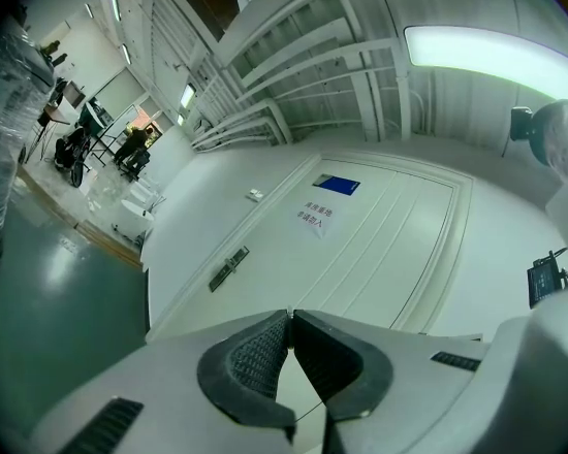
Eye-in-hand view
Which is farther out, the spot at pixel [294, 139] or the lock at [228, 269]? Use a full sentence.
Answer: Of the two, the spot at pixel [294, 139] and the lock at [228, 269], the farther is the spot at pixel [294, 139].
Which is farther out, the spot at pixel [293, 234] or the spot at pixel [239, 162]? Use a full sentence.
Answer: Of the two, the spot at pixel [293, 234] and the spot at pixel [239, 162], the farther is the spot at pixel [239, 162].
Which is farther out, the spot at pixel [233, 109] or the spot at pixel [308, 118]? Use a full sentence.
Answer: Of the two, the spot at pixel [233, 109] and the spot at pixel [308, 118], the farther is the spot at pixel [233, 109].
Which is farther out, the spot at pixel [283, 196] or the spot at pixel [147, 251]? Use a full sentence.
Answer: Of the two, the spot at pixel [283, 196] and the spot at pixel [147, 251], the farther is the spot at pixel [147, 251].
